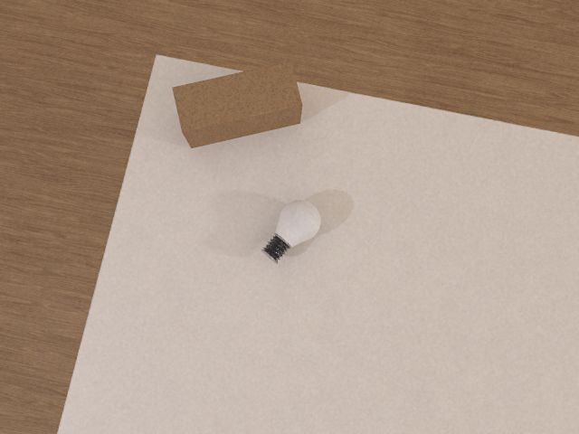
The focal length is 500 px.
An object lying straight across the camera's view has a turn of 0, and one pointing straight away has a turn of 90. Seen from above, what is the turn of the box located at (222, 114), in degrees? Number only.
14

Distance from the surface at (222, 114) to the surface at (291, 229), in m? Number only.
0.152

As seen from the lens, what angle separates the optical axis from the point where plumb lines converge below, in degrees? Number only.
10

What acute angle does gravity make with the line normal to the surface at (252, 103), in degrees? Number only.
0

